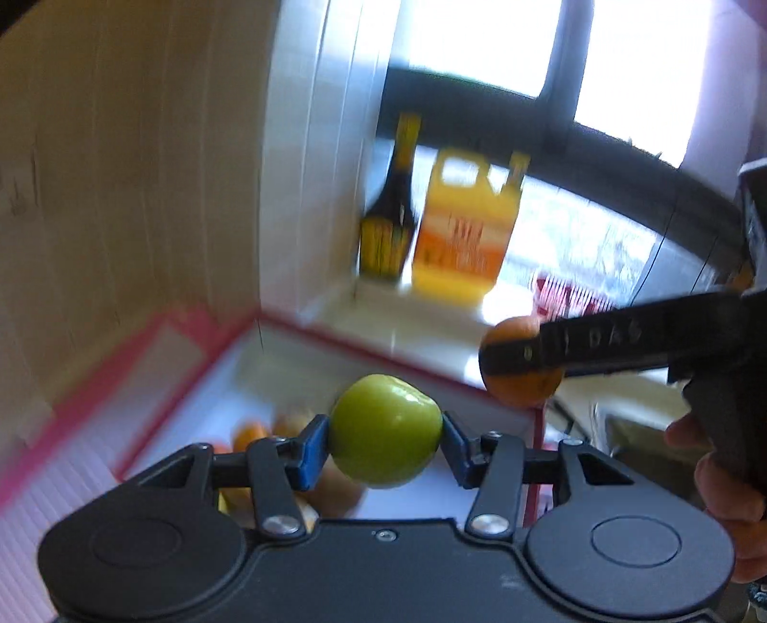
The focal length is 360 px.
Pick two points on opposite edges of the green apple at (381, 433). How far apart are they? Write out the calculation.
Real size ≈ 4.2 cm
Opposite edges: (354, 480), (410, 385)
Apparent size = √((410 - 354)² + (480 - 385)²) = 110 px
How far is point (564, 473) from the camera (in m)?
0.076
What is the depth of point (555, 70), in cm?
35.5
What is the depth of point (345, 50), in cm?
30.0
